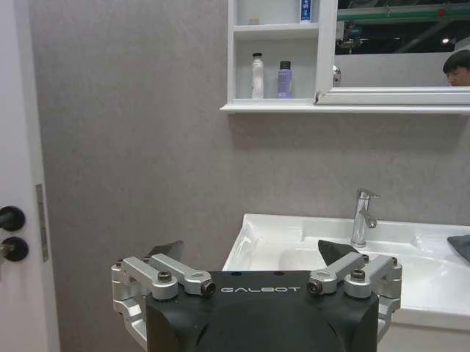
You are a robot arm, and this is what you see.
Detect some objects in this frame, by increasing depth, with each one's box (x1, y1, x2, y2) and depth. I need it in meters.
- black door handle: [0, 206, 26, 232], 0.550 m
- white door: [0, 0, 59, 352], 0.594 m
- white sink: [224, 214, 470, 331], 0.825 m
- purple bottle: [278, 61, 292, 99], 0.907 m
- white bottle: [252, 53, 264, 100], 0.914 m
- chrome faucet: [350, 188, 380, 248], 0.925 m
- small beige object: [249, 17, 259, 25], 0.929 m

